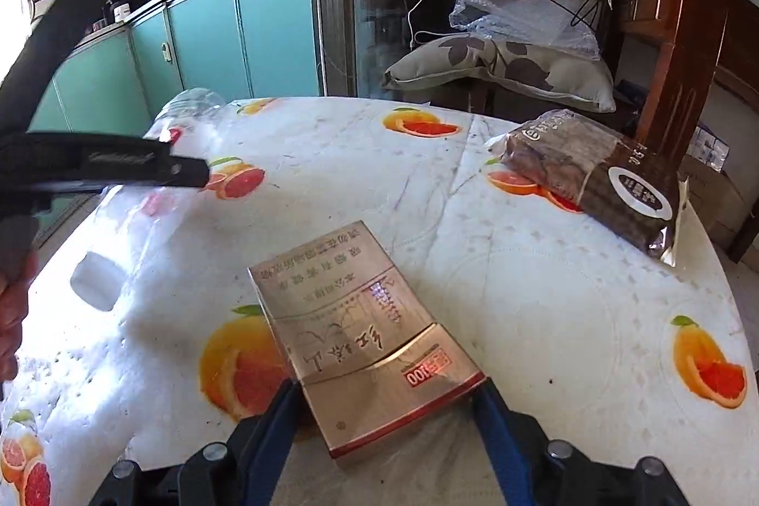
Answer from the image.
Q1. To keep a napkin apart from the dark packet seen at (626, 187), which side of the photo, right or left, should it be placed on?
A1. left

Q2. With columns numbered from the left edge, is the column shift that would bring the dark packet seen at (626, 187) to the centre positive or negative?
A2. negative

